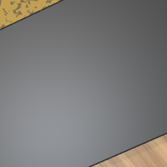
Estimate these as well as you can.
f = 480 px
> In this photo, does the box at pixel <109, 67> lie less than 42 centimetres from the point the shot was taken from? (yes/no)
Yes.
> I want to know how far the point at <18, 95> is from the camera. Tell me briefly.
Estimated at 23.1 centimetres.
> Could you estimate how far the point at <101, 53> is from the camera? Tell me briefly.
Roughly 22.3 centimetres.
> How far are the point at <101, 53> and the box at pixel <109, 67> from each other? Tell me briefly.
Around 0.8 centimetres.
